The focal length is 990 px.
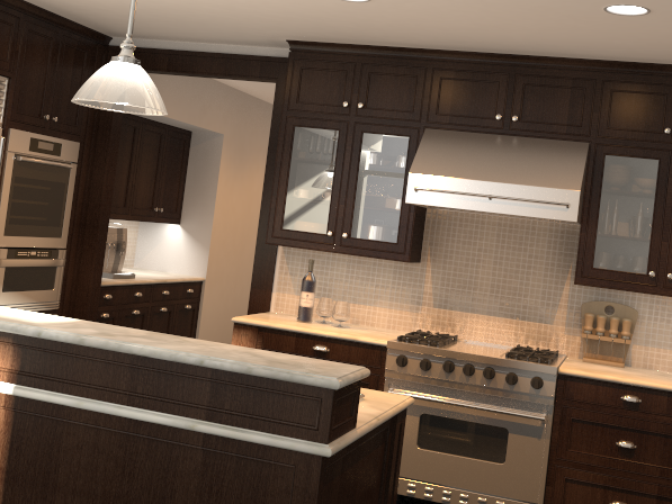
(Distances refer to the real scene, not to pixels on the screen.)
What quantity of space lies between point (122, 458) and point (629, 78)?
368 cm

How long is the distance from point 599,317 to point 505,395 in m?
0.79

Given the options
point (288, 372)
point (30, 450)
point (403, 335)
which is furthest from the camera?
point (403, 335)

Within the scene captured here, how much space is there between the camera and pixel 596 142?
18.0ft

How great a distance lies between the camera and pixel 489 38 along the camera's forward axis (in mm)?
5246

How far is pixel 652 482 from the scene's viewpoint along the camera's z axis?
5.10m

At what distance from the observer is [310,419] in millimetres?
2795

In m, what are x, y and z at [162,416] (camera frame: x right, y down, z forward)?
(-0.50, 0.47, 2.90)

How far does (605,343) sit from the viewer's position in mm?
5695

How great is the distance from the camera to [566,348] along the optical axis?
229 inches

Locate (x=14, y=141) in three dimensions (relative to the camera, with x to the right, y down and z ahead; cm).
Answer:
(-191, -66, 584)

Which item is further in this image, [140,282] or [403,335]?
[140,282]

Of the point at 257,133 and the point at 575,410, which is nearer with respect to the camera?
the point at 575,410

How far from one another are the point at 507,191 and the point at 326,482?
2.79 m

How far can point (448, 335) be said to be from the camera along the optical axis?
231 inches

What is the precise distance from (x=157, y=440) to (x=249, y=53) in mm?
3945

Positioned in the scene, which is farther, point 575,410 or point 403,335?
point 403,335

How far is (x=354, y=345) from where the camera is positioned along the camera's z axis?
219 inches

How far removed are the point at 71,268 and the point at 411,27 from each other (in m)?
2.91

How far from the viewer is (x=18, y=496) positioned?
306 cm

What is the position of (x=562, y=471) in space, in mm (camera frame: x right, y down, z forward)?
(1168, 1131, 5233)

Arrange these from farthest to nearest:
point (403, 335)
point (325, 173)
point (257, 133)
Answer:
point (257, 133) → point (325, 173) → point (403, 335)

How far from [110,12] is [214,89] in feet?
8.26
